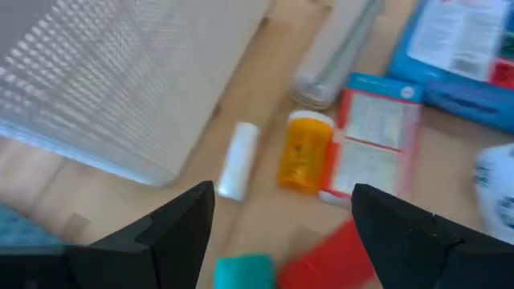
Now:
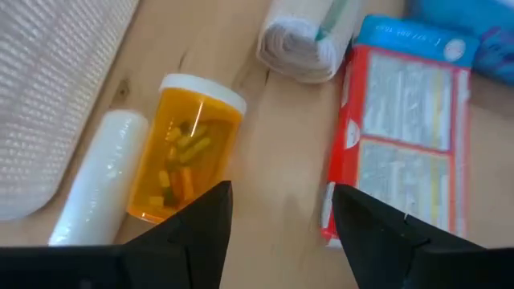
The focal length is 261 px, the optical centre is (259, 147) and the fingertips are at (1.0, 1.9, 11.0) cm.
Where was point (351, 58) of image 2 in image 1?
[342, 95]
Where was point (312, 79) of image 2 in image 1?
[319, 107]
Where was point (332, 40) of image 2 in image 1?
[327, 85]
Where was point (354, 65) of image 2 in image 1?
[343, 99]
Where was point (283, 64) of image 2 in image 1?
[303, 99]
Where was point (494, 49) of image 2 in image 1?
[432, 92]
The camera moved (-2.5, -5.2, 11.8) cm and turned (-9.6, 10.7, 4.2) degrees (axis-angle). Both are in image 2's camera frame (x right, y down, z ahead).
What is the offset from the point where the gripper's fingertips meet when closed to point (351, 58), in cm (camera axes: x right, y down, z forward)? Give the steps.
Same point in image 1: (342, 95)
Lens distortion: small
Without the rotation = (342, 95) rotated by (9.6, -10.7, -4.2) degrees = (288, 46)
Shift in x = 288 - 351 = -63 px
Pixels from centre = 288 - 259 = 29 px
Depth = (focal length · move right - pixels from centre · move ahead) / shift = (261 · (-2.5) - 29 · 11.8) / (-63) = (-652.5 - 342.2) / (-63) = -994.7 / (-63) = 15.8 cm
Right of the camera = (x - centre x) · depth / focal length = (351 - 259) · 15.8 / 261 = 5.6 cm
Down from the camera = (y - centre y) · depth / focal length = (58 - 147) · 15.8 / 261 = -5.4 cm
Offset = (right, down, depth) - fingertips = (5.6, -5.4, 15.8) - (1.0, 1.9, 11.0) = (4.6, -7.3, 4.8) cm
Between the fingers? no
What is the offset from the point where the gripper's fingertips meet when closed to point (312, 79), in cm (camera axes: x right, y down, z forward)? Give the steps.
Same point in image 1: (319, 107)
Lens distortion: small
Without the rotation = (319, 107) rotated by (9.6, -10.7, -4.2) degrees = (266, 59)
Shift in x = 266 - 312 = -46 px
Pixels from centre = 266 - 259 = 7 px
Depth = (focal length · move right - pixels from centre · move ahead) / shift = (261 · (-2.5) - 7 · 11.8) / (-46) = (-652.5 - 82.6) / (-46) = -735.1 / (-46) = 16.0 cm
Right of the camera = (x - centre x) · depth / focal length = (312 - 259) · 16.0 / 261 = 3.2 cm
Down from the camera = (y - centre y) · depth / focal length = (79 - 147) · 16.0 / 261 = -4.2 cm
Offset = (right, down, depth) - fingertips = (3.2, -4.2, 16.0) - (1.0, 1.9, 11.0) = (2.2, -6.1, 5.0) cm
Between the fingers? no
